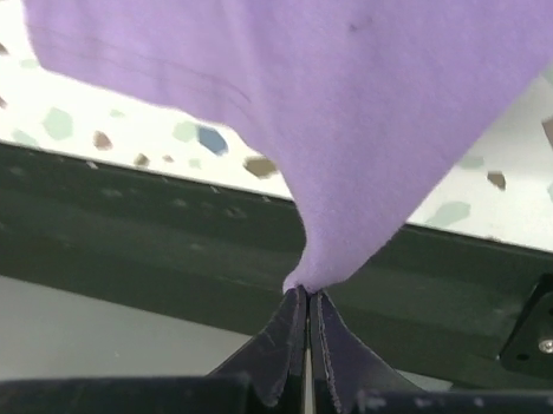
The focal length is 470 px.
Compute the depth of the cloth at (316,130) in camera coordinates. Answer in cm. Digits only.
18.6
Find the real distance, not the image one, between the spot at (138,282) and the cloth at (316,130). Answer in cm. Digits only.
16.6
what is distance of the spot at (300,168) to the camera
Answer in cm. Digits only.
19.2
Now find how far the spot at (145,281) is from the spot at (300,168). Answer in cm. Digits only.
14.7
What's the depth of the spot at (481,275) in this frame? Answer in cm. Digits only.
22.0
Camera distance of the spot at (138,282)? Answer in cm. Digits only.
29.3
please estimate depth for the spot at (145,281)
Answer in cm. Digits only.
29.0
Depth of the spot at (395,99) from the viewer? Answer in cm. Digits only.
17.4
